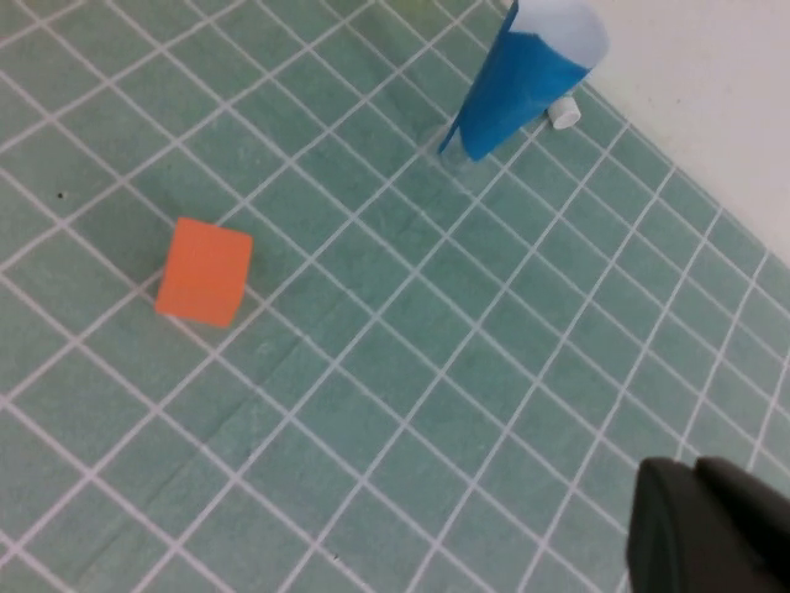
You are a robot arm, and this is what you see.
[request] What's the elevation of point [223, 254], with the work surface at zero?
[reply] ~0.036 m.
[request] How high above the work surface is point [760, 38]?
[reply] ~0.108 m.
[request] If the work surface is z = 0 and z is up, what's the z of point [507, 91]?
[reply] ~0.082 m.
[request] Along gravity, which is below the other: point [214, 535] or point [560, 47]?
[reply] Point [214, 535].
